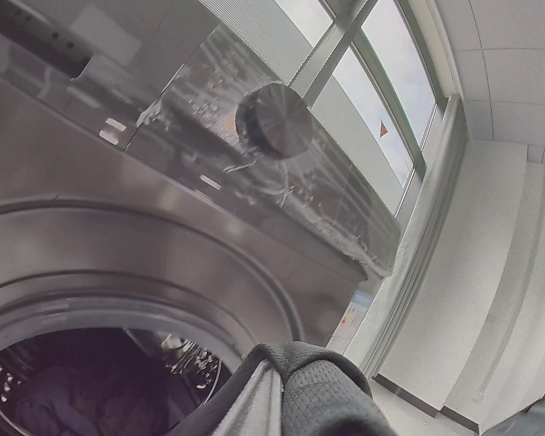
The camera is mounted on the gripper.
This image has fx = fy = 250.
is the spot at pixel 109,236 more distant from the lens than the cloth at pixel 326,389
yes
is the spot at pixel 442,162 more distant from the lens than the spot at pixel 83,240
yes
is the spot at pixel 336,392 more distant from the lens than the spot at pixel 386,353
no
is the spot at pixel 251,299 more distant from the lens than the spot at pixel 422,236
no
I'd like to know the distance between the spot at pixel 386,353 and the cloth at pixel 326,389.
224.4 cm
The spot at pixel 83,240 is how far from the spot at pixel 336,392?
16.6 cm
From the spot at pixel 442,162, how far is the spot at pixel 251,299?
200.2 cm
